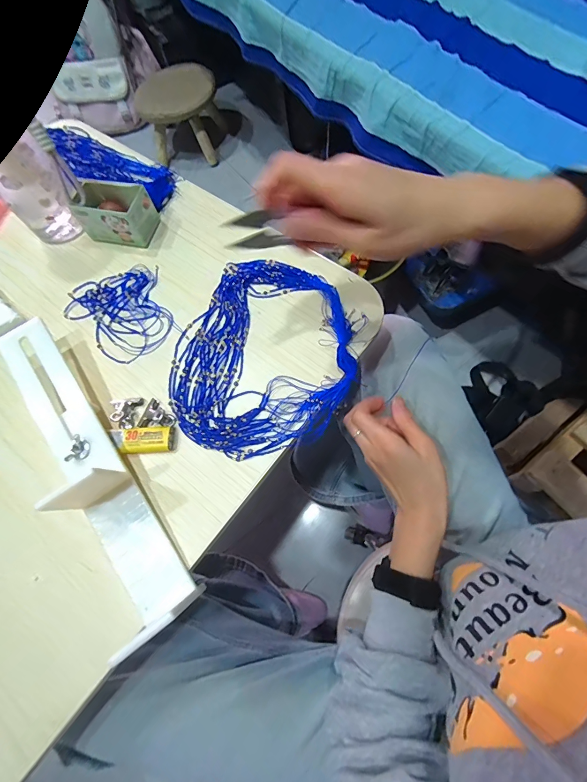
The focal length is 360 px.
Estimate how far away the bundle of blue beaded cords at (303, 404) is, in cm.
35.4
